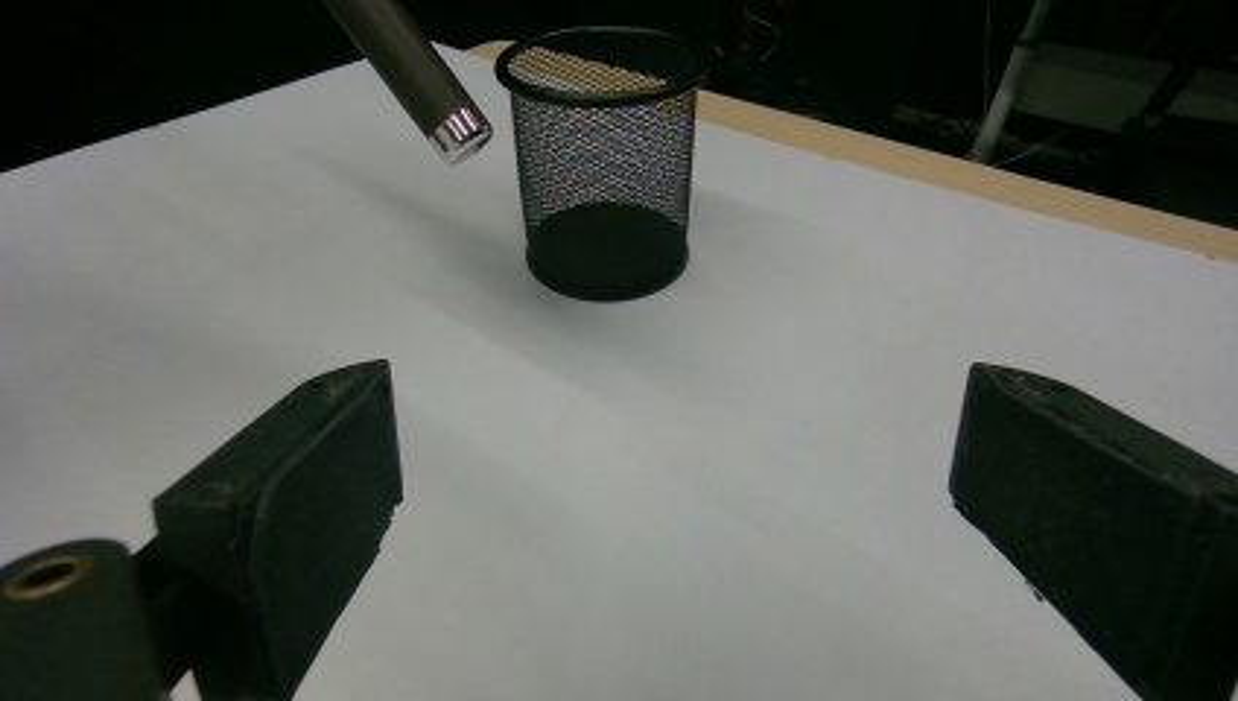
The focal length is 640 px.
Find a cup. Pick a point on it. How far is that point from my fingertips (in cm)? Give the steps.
Where the fingertips would meet: at (667, 386), depth ≈ 11.2 cm
Cup: at (602, 162), depth ≈ 25.3 cm
Forward = object depth - fingertip depth = 25.3 - 11.2 = 14.1 cm
Right of the fingertips ≈ -1.5 cm
Down from the fingertips ≈ -8.1 cm
Distance = √(forward² + right² + down²) = √(14.1² + (-1.5)² + (-8.1)²) = 16.3 cm
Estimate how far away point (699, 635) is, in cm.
18.5
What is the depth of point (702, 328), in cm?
28.6
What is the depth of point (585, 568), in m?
0.201
